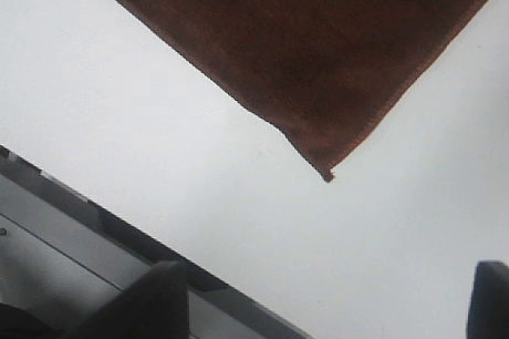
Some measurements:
In the left-right direction, how far is the dark brown towel @ [313, 13] from the fingers?

left by 3 millimeters

I want to point straight at the dark brown towel @ [313, 13]. In my camera view, up or down?

up

Estimate depth: the dark brown towel @ [313, 13].

294 millimeters

